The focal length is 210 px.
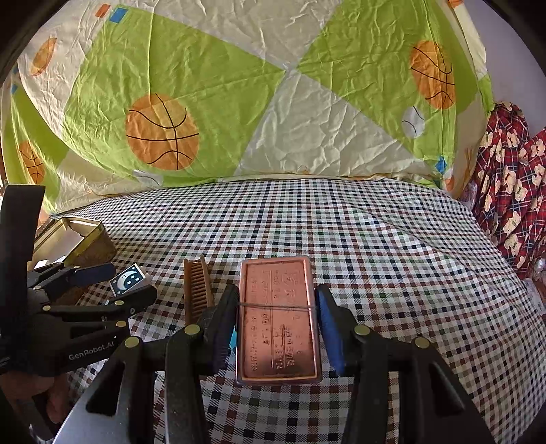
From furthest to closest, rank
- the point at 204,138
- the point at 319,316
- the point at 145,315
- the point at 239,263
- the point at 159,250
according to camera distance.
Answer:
the point at 204,138 > the point at 159,250 > the point at 239,263 > the point at 145,315 > the point at 319,316

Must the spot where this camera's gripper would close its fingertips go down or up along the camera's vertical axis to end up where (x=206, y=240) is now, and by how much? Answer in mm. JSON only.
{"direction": "up", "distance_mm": 30}

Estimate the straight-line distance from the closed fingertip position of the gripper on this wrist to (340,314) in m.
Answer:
0.051

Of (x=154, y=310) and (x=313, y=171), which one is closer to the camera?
(x=154, y=310)

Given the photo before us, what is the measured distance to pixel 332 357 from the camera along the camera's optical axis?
0.242 feet

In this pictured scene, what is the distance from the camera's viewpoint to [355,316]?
160mm

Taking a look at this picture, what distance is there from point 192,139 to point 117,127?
0.172 meters

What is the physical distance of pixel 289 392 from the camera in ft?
0.372

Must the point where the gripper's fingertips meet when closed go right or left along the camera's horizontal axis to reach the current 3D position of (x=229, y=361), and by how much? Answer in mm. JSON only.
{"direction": "left", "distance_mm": 36}

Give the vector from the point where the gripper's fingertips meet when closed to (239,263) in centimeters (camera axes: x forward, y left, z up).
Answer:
(8.9, 4.0, 0.6)

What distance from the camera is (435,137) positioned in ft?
1.004

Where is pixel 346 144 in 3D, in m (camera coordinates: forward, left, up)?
(0.336, -0.127, 0.162)

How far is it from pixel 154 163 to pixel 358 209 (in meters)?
0.370

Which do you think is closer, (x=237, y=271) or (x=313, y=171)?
(x=237, y=271)

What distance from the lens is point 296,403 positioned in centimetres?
10.6

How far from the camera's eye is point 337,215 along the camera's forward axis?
0.286 meters

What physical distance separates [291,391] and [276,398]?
1.1 centimetres

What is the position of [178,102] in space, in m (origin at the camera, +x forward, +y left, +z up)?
(0.276, 0.164, 0.225)

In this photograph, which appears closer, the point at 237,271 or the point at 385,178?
the point at 237,271

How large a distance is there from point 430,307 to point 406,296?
1.14 inches

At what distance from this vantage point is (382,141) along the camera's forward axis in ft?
1.084

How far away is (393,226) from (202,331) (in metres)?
0.271

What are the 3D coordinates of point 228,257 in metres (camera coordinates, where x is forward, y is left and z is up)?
(0.228, 0.052, -0.024)

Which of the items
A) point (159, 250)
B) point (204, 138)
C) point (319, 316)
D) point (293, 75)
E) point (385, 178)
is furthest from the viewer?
point (385, 178)

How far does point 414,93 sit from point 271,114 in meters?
0.284

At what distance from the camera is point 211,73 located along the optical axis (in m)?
0.253

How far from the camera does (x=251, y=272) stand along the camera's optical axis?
120mm
